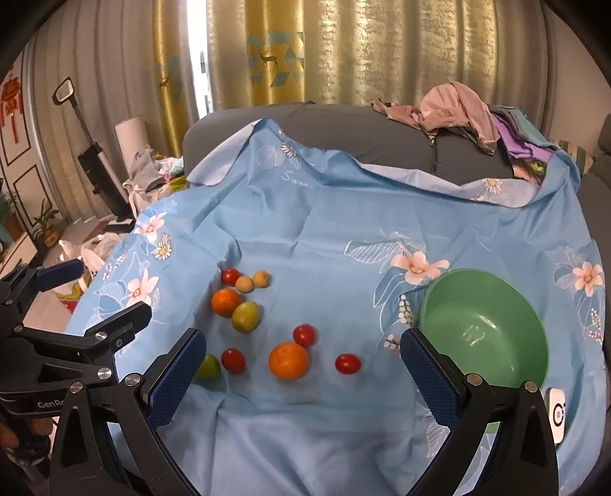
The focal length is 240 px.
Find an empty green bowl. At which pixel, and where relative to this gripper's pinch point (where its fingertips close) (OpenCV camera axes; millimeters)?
(483, 327), offset (267, 63, 138)

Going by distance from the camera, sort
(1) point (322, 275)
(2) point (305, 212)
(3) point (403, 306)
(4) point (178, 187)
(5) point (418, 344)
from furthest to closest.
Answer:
1. (4) point (178, 187)
2. (2) point (305, 212)
3. (1) point (322, 275)
4. (3) point (403, 306)
5. (5) point (418, 344)

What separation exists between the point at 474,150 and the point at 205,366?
0.784 m

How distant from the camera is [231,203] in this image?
21.11 inches

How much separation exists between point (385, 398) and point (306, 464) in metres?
0.111

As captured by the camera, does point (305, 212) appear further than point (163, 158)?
No

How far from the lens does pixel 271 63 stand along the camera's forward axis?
718 mm

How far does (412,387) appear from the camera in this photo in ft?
0.678

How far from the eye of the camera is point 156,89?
78.0 centimetres

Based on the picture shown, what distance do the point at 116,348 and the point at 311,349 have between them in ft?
0.765

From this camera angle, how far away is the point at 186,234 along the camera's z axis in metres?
0.453

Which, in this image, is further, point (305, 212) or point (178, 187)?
point (178, 187)

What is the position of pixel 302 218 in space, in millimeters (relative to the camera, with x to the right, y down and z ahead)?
(-4, -86, 461)

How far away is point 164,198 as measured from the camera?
1.884 ft

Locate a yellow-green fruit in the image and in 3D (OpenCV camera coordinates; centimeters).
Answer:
(246, 315), at (-7.5, 7.0, 29.3)

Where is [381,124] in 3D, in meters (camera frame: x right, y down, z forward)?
(0.212, -0.375, 0.541)

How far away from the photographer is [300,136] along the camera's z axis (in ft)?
1.821

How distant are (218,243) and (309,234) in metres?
0.164

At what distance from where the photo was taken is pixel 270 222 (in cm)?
43.4
